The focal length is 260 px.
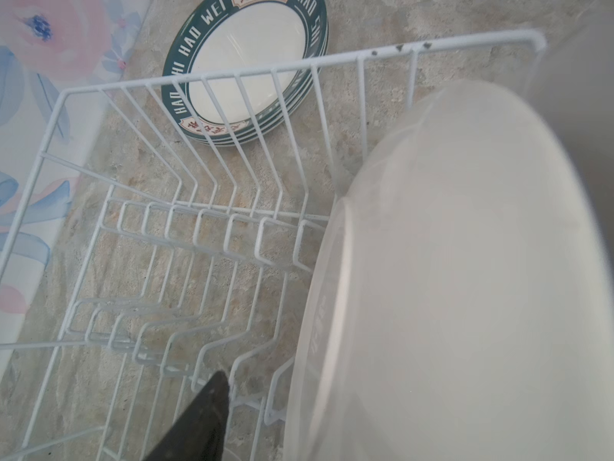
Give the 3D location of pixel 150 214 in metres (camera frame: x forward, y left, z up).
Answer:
(0.311, 0.191, 0.017)

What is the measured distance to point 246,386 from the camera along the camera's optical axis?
0.741 ft

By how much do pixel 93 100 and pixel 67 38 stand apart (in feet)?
0.242

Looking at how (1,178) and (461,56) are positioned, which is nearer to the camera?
(461,56)

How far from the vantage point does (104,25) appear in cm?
39.9

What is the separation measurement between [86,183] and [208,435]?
1.391 feet

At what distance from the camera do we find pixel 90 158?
1.220 feet

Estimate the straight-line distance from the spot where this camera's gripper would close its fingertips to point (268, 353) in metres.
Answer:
0.147

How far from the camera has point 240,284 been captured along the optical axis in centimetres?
25.2

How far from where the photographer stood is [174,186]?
0.309 m

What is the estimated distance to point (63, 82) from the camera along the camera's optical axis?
0.365 m

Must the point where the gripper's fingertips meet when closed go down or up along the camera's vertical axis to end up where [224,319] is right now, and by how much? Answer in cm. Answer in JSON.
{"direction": "down", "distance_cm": 2.8}

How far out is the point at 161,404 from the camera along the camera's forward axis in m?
0.246

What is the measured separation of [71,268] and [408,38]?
0.472m

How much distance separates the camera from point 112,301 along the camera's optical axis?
0.296 metres

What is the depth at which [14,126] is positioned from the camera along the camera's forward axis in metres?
0.327

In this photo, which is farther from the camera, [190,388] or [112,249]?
[112,249]

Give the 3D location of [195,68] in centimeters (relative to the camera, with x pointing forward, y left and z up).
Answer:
(31.4, 13.5, 18.3)

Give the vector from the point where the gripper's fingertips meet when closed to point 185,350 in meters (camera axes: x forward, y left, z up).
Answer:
(0.160, 0.119, -0.059)

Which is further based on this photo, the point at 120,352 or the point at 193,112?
the point at 120,352

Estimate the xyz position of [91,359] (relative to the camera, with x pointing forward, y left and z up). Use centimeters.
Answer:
(28.6, 24.6, -13.8)

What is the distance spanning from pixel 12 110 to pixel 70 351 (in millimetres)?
294

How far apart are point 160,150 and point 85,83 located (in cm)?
19.2

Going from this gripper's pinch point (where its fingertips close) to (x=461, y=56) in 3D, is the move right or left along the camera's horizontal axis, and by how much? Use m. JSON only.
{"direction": "right", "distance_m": 0.142}

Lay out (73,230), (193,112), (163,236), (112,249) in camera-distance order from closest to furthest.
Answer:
(193,112) < (163,236) < (112,249) < (73,230)

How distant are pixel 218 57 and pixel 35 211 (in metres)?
0.329

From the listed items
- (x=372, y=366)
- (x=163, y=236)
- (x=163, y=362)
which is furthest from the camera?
(x=163, y=236)
